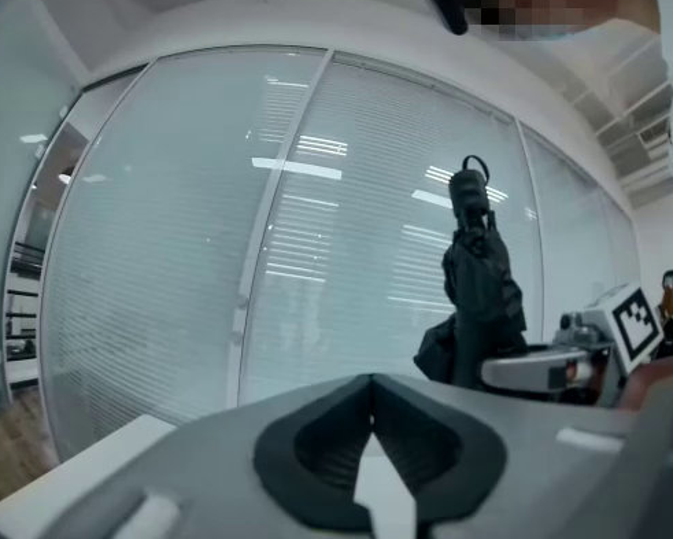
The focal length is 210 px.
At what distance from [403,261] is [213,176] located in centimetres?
68.1

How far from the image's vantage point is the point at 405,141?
701 mm

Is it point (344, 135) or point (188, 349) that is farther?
point (344, 135)

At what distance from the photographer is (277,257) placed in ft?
1.932

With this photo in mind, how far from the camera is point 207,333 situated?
1.739 feet

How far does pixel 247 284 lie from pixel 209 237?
19.4 cm

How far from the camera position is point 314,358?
550 mm

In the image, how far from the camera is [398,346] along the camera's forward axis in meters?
0.572

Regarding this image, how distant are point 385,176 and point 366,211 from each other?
0.160 meters

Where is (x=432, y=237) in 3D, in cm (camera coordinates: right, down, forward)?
(31.7, -10.7, 63.9)

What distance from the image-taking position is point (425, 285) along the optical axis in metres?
0.609

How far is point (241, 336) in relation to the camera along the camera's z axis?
52.9 cm

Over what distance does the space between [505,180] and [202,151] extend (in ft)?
4.075

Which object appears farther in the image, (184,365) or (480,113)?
(480,113)

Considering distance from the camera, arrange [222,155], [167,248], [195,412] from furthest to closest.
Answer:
[222,155] → [167,248] → [195,412]

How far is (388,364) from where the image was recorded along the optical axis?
1.839 feet

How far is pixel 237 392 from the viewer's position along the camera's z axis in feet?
1.626

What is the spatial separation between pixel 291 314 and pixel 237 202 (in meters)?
0.379

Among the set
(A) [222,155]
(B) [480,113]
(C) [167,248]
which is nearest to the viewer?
(C) [167,248]

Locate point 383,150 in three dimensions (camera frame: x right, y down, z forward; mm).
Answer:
(162, -438, 684)

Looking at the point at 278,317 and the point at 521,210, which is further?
the point at 521,210

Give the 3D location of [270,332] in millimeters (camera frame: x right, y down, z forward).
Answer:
(-184, 173, 552)

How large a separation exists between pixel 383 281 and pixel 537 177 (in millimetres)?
1086
